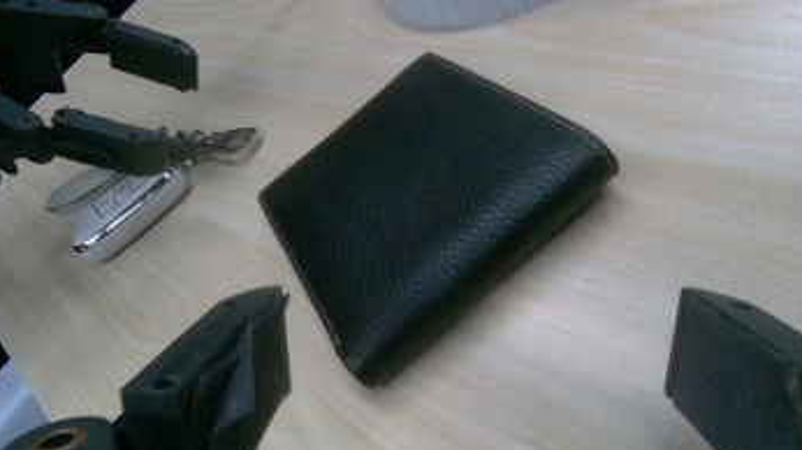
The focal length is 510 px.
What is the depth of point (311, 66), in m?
0.280
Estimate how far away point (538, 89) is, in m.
0.194
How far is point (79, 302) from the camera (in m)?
0.261
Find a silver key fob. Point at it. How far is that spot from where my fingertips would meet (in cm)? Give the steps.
Where the fingertips would meet: at (470, 307), depth ≈ 11.2 cm
Silver key fob: at (133, 202), depth ≈ 25.5 cm
Ahead = object depth - fingertip depth = 25.5 - 11.2 = 14.3 cm
Right of the fingertips ≈ -16.0 cm
Down from the fingertips ≈ -4.5 cm
Straight-line distance = √(ahead² + right² + down²) = √(14.3² + (-16.0)² + (-4.5)²) = 21.9 cm
